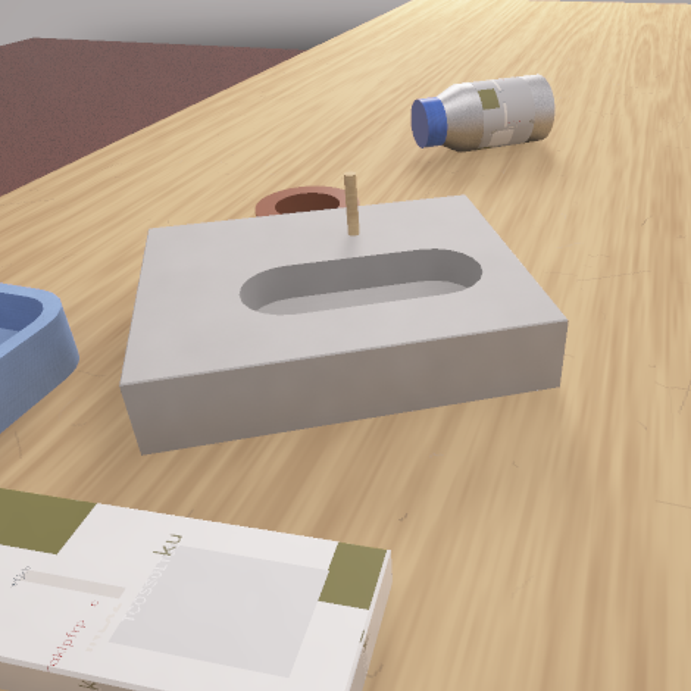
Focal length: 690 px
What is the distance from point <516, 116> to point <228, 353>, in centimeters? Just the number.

30

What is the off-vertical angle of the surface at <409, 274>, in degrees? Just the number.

1

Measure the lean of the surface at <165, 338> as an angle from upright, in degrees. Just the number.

90

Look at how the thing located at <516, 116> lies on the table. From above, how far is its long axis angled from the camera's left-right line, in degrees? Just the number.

17

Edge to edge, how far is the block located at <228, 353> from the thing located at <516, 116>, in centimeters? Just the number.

13

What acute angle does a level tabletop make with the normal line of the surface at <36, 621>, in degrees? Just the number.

90

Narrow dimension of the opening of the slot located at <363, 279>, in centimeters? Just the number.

4

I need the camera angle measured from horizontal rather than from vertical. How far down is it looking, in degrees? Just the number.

33

